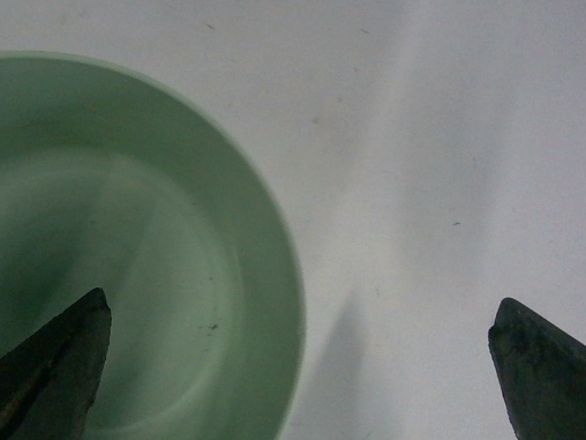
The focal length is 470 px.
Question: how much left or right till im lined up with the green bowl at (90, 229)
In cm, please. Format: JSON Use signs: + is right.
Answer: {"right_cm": -5.9}

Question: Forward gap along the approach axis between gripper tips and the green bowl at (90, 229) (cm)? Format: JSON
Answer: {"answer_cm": 3.5}

